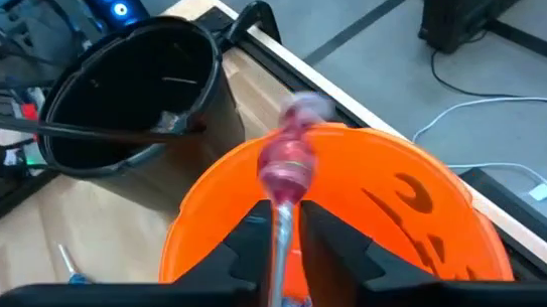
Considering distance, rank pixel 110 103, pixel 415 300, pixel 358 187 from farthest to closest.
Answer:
pixel 110 103
pixel 358 187
pixel 415 300

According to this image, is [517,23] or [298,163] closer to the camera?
[298,163]

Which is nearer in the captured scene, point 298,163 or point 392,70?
point 298,163

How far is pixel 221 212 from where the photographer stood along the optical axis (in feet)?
0.758

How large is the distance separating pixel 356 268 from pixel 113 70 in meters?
0.360

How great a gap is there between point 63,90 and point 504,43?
1606 millimetres

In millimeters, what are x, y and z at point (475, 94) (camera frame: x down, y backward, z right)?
(-228, -1285, 776)

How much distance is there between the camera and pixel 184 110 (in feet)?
1.333

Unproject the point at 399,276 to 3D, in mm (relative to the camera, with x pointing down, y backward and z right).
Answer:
(23, -61, 23)

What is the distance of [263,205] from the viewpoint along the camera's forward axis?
0.100m

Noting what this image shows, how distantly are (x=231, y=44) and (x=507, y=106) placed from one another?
3.899ft

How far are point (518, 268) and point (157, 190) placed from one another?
0.291 metres

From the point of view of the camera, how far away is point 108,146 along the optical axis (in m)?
0.347

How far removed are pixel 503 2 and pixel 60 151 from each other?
5.531 ft

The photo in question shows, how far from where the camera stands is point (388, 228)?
0.884 feet

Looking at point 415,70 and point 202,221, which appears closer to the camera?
point 202,221

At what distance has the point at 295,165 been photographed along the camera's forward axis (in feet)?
0.400

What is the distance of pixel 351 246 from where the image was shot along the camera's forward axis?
0.073m

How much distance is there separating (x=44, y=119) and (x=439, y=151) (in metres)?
1.215

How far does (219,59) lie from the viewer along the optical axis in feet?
0.880

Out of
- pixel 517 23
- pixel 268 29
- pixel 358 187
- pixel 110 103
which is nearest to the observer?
pixel 358 187

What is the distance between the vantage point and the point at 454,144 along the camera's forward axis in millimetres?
1201

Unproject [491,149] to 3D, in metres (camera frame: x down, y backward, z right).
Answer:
(-0.014, -1.160, 0.755)
